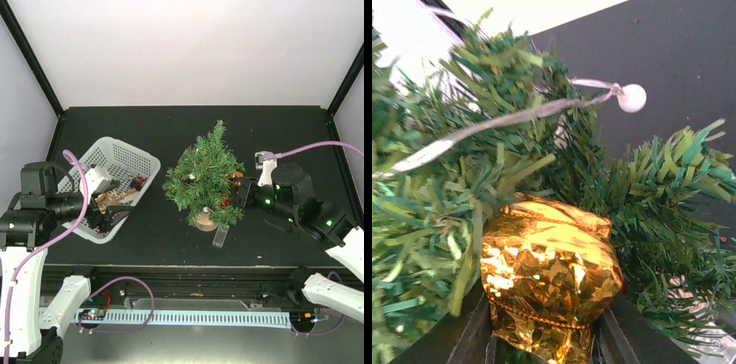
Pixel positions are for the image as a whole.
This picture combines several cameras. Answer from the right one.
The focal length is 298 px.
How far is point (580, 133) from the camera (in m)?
0.153
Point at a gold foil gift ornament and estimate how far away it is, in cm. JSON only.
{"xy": [548, 277], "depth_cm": 7.0}
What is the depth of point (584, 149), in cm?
15.5
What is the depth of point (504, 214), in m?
0.085
